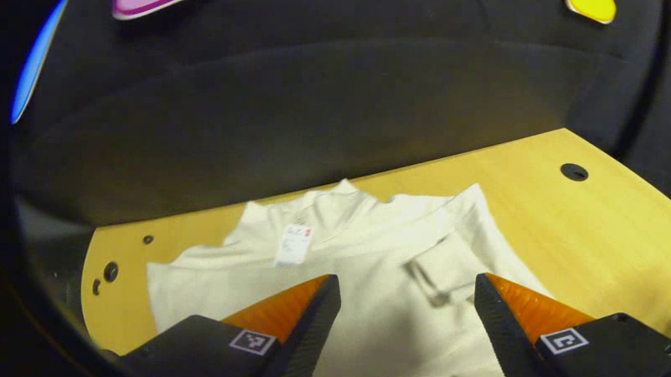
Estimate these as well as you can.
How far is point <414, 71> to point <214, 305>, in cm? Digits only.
36.7

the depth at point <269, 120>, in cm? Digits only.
25.6

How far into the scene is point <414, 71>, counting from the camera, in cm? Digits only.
23.5

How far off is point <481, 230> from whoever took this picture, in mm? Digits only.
247

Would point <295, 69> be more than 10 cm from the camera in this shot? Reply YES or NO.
YES

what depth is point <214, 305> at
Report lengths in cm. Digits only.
26.3

